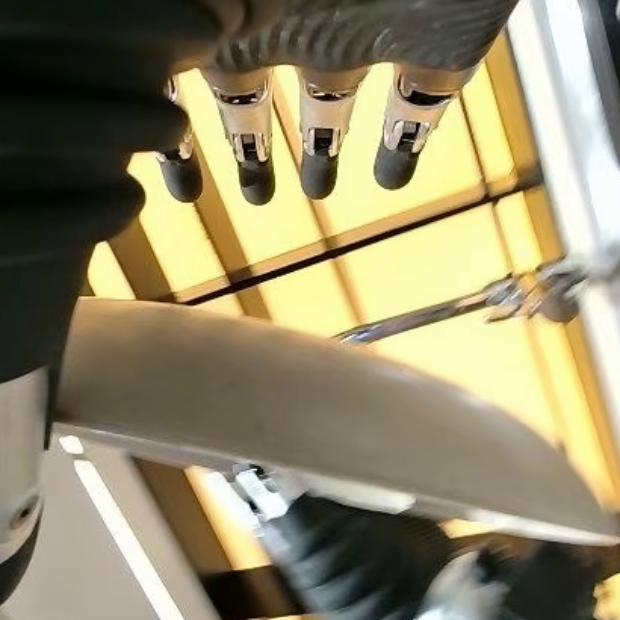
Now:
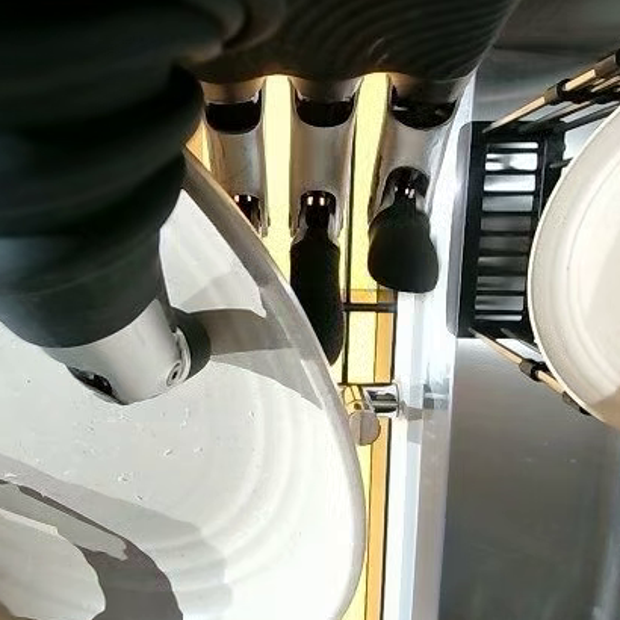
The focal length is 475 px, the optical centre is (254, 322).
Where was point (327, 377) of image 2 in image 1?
moved
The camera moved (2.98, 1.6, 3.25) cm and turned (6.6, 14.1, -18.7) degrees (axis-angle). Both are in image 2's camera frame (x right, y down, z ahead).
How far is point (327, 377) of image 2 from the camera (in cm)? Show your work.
Same point in image 1: it moved, so can't triangulate
Depth ≈ 10.5 cm
